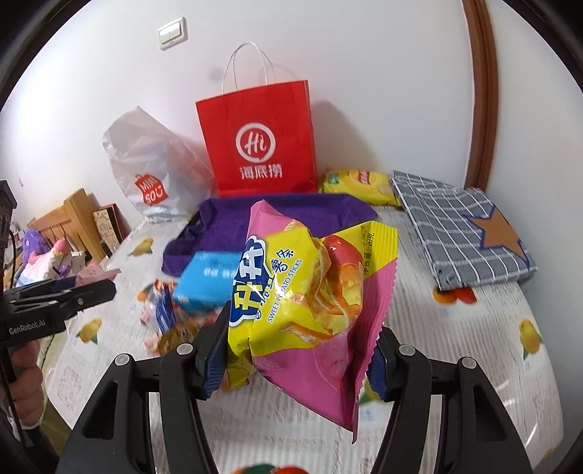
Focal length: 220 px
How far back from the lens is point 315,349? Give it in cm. Its depth is about 7.4 centimetres.
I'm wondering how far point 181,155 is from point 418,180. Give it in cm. Just about 58.4 centimetres.
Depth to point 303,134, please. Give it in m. The depth is 0.387 metres.
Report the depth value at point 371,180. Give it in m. 0.481 metres from the camera.
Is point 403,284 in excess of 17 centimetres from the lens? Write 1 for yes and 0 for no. 1
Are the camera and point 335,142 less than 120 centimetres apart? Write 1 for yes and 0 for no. 1
